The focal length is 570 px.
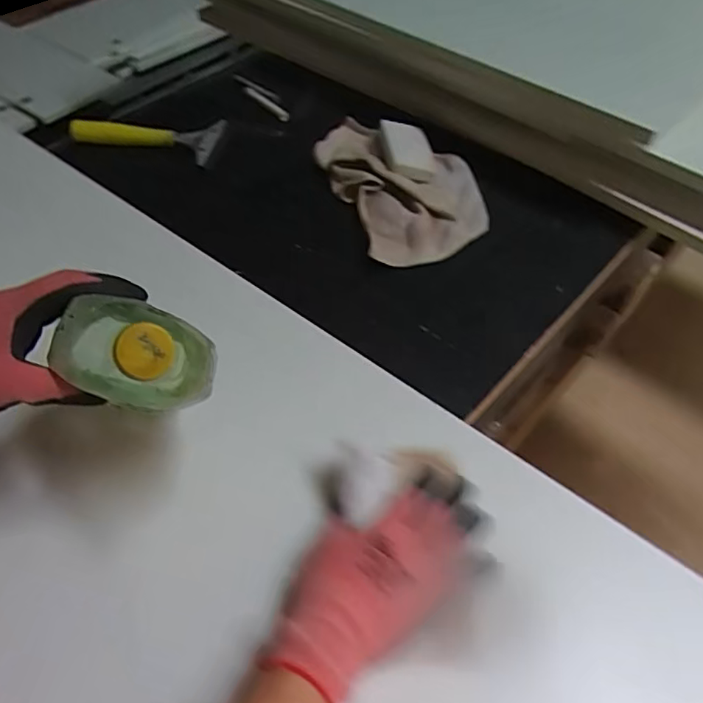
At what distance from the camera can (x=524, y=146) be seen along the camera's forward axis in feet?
2.50

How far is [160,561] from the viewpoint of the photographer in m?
0.46

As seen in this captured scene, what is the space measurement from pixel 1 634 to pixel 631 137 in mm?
765

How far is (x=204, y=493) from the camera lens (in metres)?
0.49

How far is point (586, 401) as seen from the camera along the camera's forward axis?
1317 mm

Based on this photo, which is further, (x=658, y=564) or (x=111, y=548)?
(x=111, y=548)

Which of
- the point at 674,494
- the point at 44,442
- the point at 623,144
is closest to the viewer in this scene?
the point at 44,442

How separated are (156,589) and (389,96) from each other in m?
0.74

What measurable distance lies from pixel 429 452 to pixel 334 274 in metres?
0.27

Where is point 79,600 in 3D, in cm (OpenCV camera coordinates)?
(-21.4, 19.6, 44.9)

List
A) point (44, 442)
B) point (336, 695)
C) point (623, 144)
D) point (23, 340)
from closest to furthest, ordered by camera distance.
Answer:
1. point (336, 695)
2. point (23, 340)
3. point (44, 442)
4. point (623, 144)

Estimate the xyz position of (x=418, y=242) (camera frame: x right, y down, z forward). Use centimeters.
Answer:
(8.0, -13.0, 68.0)

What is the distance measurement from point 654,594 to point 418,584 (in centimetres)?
17.0

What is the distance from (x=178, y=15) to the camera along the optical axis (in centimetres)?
108.1

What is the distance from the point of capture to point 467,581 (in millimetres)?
408

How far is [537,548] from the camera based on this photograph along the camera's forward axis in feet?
1.42

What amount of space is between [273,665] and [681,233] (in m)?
0.64

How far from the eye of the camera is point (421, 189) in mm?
741

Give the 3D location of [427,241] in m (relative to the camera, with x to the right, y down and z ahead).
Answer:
(0.090, -0.131, 0.677)

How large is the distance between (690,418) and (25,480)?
58.11 inches

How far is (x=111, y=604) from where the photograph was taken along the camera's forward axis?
0.45m

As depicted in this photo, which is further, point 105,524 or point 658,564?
point 105,524

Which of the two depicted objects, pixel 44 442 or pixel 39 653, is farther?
pixel 44 442
